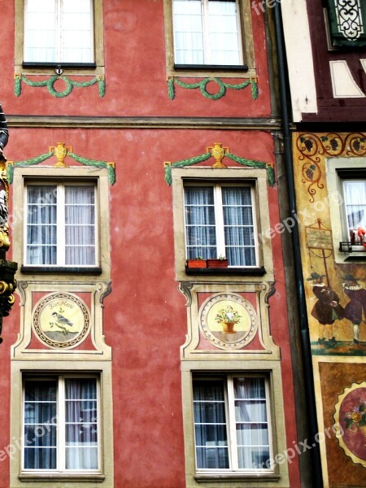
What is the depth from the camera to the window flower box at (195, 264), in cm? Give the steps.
Edge pixels: (186, 264), (207, 264)
Physical size across the view ≈ 35.5 cm
Size in pixels = 207 - 186 = 21 px
Focal length ≈ 990 px
Distance = focal length * physical size / size in pixels = 990 * 35.5 / 21 = 1673.6 cm
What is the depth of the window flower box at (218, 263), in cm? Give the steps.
Edge pixels: (206, 264), (228, 263)
Physical size across the view ≈ 35.5 cm
Size in pixels = sqrt((228 - 206)^2 + (264 - 263)^2) = 22 px
Distance = focal length * physical size / size in pixels = 990 * 35.5 / 22 = 1597.5 cm
